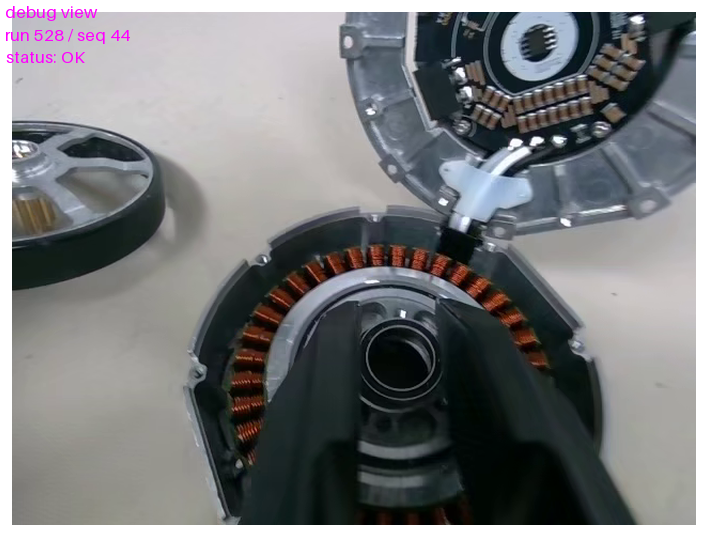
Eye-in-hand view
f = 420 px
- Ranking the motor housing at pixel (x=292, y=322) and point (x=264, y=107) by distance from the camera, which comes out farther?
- Point (x=264, y=107).
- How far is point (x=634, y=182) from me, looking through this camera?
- Roughly 9.9 cm.
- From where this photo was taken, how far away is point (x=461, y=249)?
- Roughly 12.3 cm.
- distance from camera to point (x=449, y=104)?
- Roughly 11.1 cm.
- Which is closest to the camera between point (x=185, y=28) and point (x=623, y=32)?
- Point (x=623, y=32).
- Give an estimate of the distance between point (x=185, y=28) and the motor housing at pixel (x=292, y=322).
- Roughly 21.2 cm.
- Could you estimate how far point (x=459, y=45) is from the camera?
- Roughly 10.5 cm.
